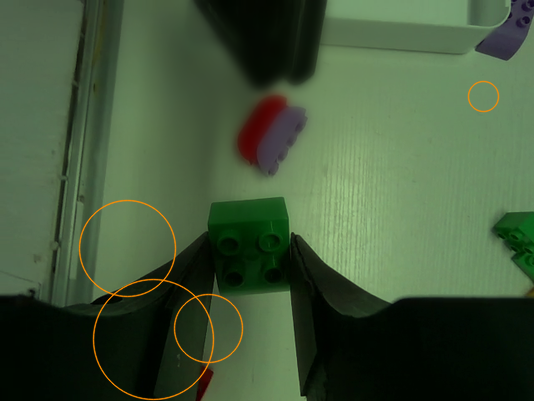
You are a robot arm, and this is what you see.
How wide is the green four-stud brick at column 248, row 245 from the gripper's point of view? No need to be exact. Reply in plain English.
3 centimeters or so.
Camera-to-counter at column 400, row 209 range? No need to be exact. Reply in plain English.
Its depth is about 30 centimeters.
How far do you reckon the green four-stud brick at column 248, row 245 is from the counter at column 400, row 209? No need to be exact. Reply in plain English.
Approximately 22 centimeters.
